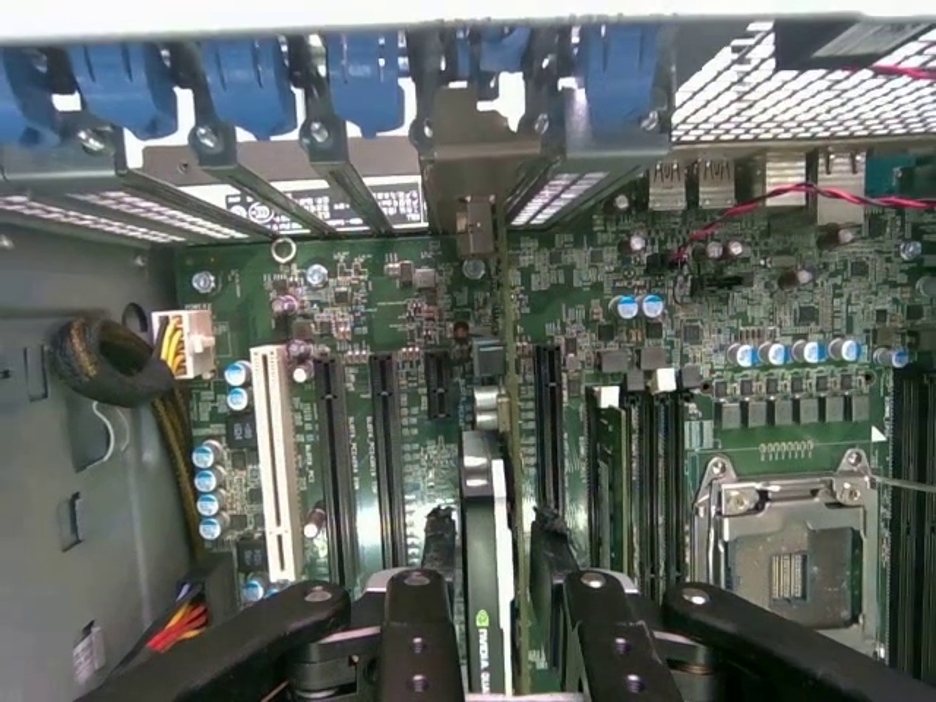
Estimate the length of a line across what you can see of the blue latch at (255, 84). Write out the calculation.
Physical size ≈ 1.3 cm
Edge pixels: (211, 95), (287, 77)
Size in the image = √((287 − 211)² + (95 − 77)²) = 78 px
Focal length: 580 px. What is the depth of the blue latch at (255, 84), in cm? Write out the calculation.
Depth = focal length × physical size / size in the image = 580 × 1.3 / 78 = 9.7 cm
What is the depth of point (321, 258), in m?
0.214
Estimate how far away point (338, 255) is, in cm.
21.5
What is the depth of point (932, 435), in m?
0.226
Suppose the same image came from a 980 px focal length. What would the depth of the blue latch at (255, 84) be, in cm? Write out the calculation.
Depth = focal length × physical size / size in the image = 980 × 1.3 / 78 = 16.3 cm
